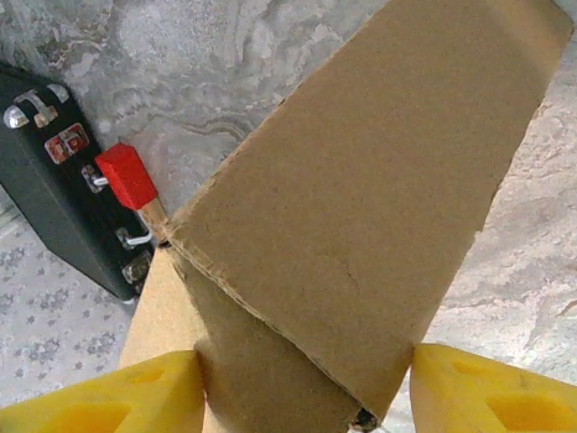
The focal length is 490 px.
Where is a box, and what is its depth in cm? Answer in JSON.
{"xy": [306, 274], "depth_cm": 9.0}
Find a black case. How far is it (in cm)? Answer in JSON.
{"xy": [42, 156], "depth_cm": 46.9}
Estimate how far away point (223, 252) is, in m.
0.085
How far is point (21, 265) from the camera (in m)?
0.854
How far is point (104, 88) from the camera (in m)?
0.431
